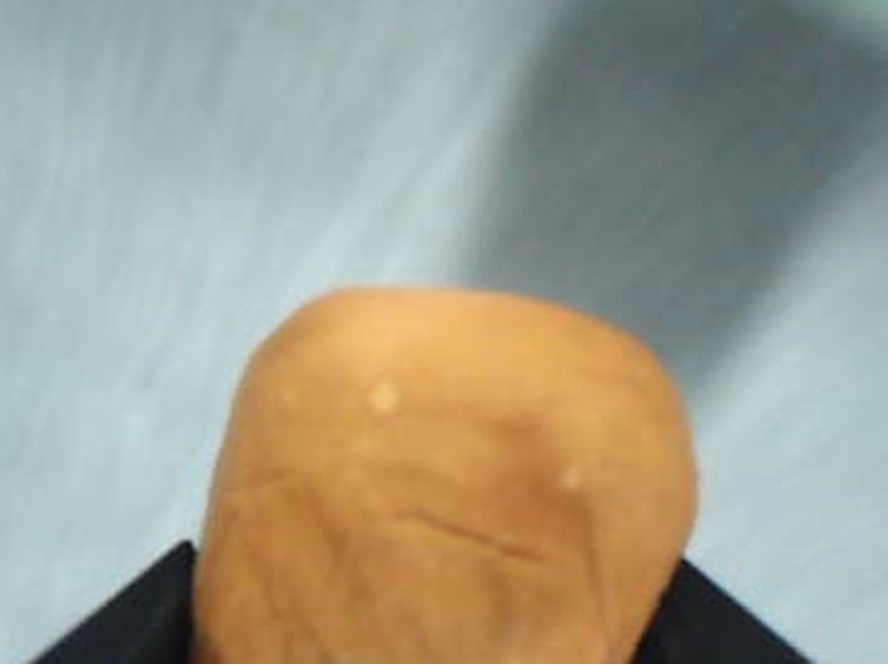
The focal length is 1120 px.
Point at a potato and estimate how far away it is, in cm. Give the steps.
Position in the image: (458, 483)
Opposite edges: (198, 582), (640, 635)
Size in pixels = √((640 - 198)² + (635 - 582)²) = 445 px
Physical size ≈ 4.2 cm
Depth = focal length · physical size / size in pixels = 1120 · 4.2 / 445 = 10.6 cm
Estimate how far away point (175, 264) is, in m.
0.213
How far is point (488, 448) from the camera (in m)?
0.099
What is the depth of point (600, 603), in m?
0.099
